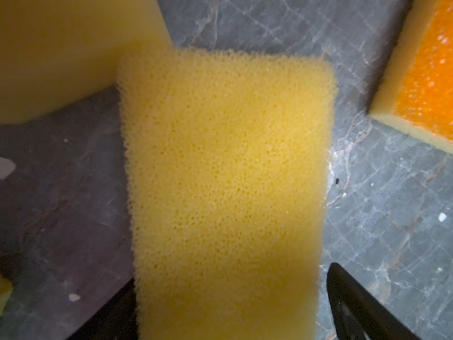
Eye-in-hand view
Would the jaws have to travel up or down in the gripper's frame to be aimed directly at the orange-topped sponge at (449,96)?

Move up.

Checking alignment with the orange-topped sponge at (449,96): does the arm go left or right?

Right, no doubt.

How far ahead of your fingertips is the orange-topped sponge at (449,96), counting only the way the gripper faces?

I'd say 2 centimetres.

